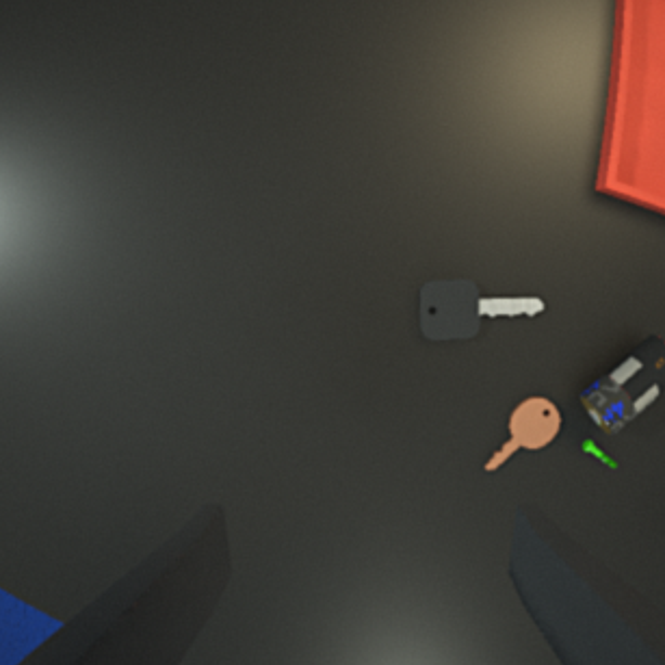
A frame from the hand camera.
- distance between the key near (527, 427) and the battery near (631, 384): 0.06 m
- viewer distance to the key near (527, 427): 0.23 m
- the battery near (631, 384) z distance from camera: 0.21 m
- the surface at (48, 180) distance to camera: 0.23 m
